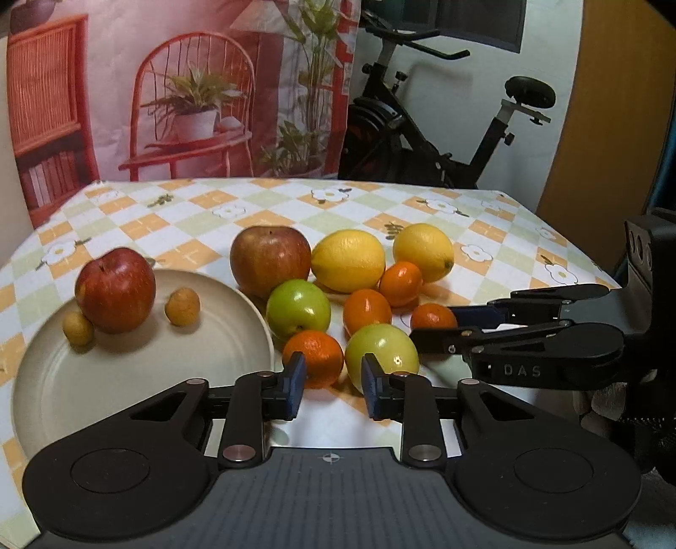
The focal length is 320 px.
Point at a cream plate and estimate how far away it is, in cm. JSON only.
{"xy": [140, 380], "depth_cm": 18.2}
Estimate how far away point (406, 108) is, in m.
1.439
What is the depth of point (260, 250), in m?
0.233
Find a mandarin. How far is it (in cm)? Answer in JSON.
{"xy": [314, 358], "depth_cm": 18.2}
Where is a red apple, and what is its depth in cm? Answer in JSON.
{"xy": [115, 289], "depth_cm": 17.7}
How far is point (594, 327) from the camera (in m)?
0.136
